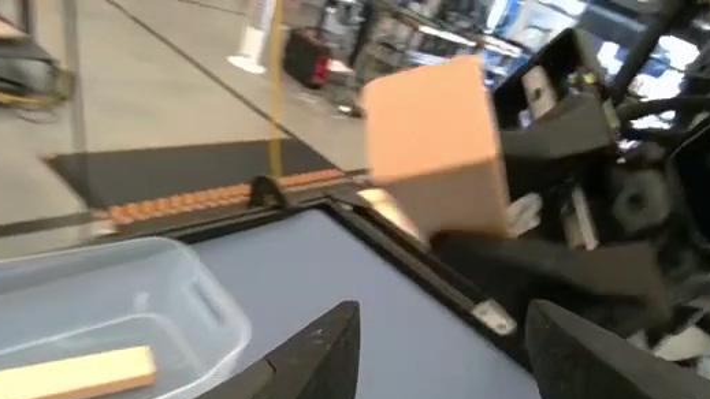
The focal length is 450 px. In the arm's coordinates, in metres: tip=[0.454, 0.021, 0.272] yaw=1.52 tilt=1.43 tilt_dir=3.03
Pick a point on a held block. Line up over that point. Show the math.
Held block: pixel (430, 137)
Where the gripper would land: below the image
Gap right in the image ~ -0.020 m
Gap up in the image ~ 0.017 m
Image right, in the arm's axes = (cos(yaw), sin(yaw)) = (cos(1.52), sin(1.52)) = (0.051, 0.999)
Image up, in the arm's axes = (-sin(yaw), cos(yaw)) = (-0.999, 0.051)
Move = gap right * image right + gap up * image up = -0.020 * (0.051, 0.999) + 0.017 * (-0.999, 0.051) = (-0.018, -0.019) m
Target = tip + move = (0.454, 0.021) + (-0.018, -0.019) = (0.436, 0.002) m
Distance to move = sqrt((-0.018)**2 + (-0.019)**2) = 0.026 m
Lined up before moving (within 0.02 m)? 0.026 >= 0.02, so no
